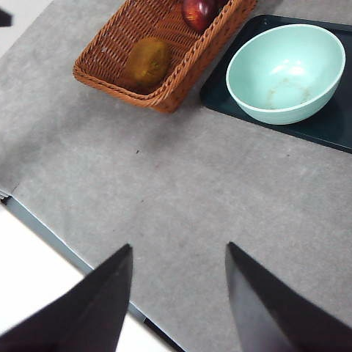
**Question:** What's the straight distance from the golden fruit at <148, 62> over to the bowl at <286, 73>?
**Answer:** 18.0 centimeters

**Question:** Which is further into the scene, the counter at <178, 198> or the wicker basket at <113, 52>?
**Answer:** the wicker basket

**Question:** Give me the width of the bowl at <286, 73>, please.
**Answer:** 11.8 centimeters

